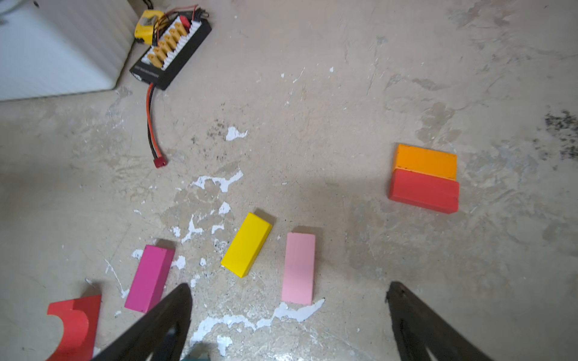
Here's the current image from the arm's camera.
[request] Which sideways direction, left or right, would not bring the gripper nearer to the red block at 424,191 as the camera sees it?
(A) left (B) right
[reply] A
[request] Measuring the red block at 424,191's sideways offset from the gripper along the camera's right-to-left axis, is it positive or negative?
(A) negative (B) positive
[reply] A
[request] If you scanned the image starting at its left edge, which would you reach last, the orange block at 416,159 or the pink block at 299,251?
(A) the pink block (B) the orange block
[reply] B
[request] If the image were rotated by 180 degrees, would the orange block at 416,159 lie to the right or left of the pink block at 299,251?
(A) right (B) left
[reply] B
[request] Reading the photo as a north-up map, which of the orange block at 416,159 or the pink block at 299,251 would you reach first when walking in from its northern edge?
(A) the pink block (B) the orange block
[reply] B
